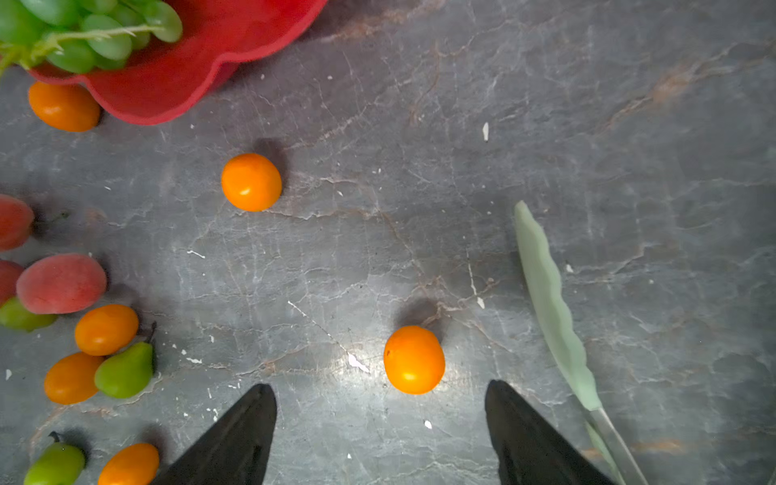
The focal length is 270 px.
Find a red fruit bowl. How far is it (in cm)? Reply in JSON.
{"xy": [233, 31], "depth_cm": 17.8}
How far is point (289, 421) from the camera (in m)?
0.186
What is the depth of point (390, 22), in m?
0.157
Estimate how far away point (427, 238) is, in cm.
16.0
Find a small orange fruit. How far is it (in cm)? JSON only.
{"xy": [106, 329], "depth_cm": 18.6}
